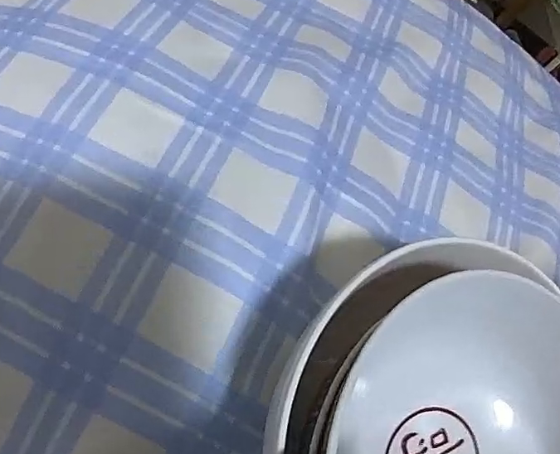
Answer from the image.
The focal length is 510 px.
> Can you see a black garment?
no
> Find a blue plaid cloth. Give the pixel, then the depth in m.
column 26, row 154, 0.173 metres
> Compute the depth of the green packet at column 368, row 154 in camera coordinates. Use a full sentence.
I can't tell, because I don't see any green packet.
